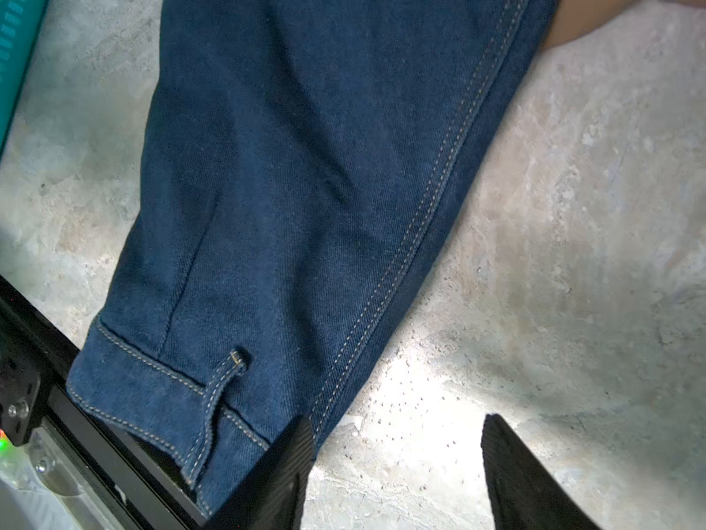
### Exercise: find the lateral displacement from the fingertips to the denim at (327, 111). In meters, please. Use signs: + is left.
0.032

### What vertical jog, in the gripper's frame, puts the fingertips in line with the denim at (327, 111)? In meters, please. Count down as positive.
-0.085

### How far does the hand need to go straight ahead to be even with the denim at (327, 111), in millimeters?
118

